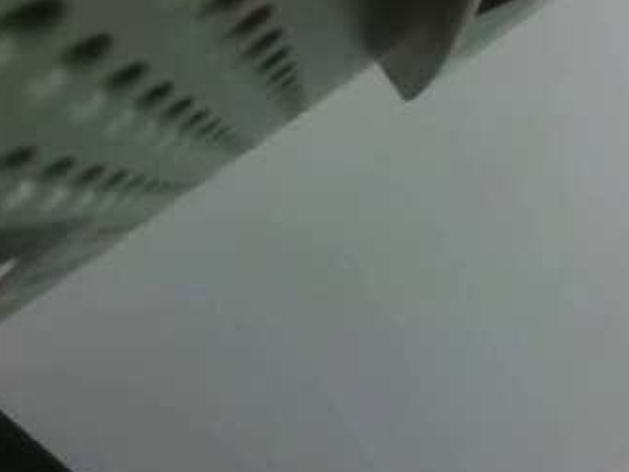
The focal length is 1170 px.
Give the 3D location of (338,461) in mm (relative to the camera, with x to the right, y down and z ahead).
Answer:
(10, 96, 501)

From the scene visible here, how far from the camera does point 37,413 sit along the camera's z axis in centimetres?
43.2

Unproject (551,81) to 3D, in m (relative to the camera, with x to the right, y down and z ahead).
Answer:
(0.091, -0.059, 0.448)

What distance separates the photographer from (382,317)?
1.563ft

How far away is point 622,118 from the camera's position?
0.468m

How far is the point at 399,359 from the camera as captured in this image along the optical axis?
0.490m

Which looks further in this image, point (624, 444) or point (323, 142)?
point (624, 444)

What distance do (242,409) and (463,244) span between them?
0.364 ft

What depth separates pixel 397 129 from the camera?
0.435m

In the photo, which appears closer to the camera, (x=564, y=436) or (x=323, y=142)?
(x=323, y=142)

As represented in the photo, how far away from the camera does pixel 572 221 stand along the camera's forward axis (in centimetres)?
48.8

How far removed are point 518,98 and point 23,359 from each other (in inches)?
8.20

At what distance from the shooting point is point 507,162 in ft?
1.512

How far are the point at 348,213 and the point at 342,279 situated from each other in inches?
1.17

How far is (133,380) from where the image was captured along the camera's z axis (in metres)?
0.444

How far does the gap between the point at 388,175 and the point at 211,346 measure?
0.095 metres

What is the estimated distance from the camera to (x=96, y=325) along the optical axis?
1.403 feet

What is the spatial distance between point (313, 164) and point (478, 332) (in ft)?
0.393

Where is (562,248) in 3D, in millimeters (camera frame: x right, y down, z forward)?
(105, 5, 493)

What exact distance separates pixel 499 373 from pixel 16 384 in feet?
0.687
